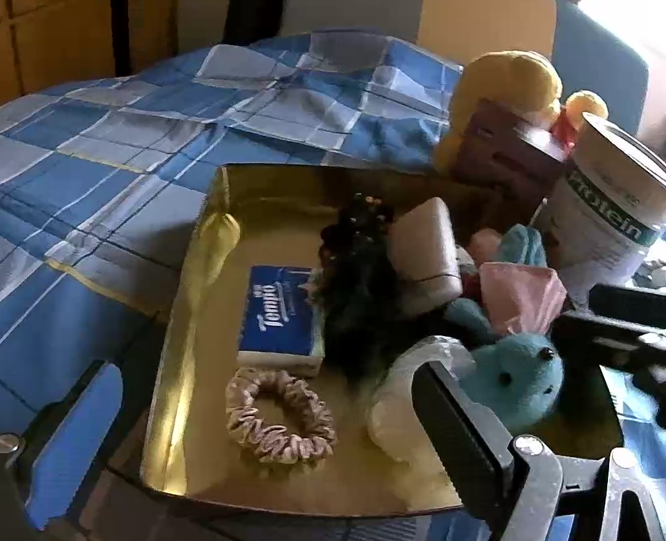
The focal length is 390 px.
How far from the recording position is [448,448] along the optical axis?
9.1 cm

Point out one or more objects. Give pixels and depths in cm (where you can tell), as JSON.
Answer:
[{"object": "pink scrunchie", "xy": [279, 418]}, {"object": "gold tray", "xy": [201, 318], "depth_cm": 25.9}, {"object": "crumpled white plastic bag", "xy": [401, 380], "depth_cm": 20.5}, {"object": "yellow plush", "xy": [507, 80], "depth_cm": 32.2}, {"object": "blue tissue pack", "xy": [279, 312], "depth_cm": 23.8}, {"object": "white pouch", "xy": [426, 249], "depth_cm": 27.6}]

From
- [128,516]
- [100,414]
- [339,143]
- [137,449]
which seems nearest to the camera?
[100,414]

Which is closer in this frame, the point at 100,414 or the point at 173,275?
the point at 100,414

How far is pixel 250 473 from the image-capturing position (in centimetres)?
19.1

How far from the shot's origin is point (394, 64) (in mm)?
640

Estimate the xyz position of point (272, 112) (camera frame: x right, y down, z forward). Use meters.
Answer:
(-0.082, -0.230, 0.520)

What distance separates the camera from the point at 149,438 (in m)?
0.14

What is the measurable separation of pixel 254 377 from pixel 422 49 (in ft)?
2.57

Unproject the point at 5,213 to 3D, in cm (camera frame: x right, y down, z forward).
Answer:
(-33.9, -5.7, 29.1)

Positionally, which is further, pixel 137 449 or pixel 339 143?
pixel 339 143

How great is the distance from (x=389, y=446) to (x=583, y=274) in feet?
0.78

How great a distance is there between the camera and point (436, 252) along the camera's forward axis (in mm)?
266

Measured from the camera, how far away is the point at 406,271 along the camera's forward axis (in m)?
0.28

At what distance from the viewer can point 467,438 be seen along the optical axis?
8.3 cm

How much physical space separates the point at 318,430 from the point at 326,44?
78.0cm

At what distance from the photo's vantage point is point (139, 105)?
50.1 cm

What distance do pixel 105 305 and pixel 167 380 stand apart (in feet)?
0.36
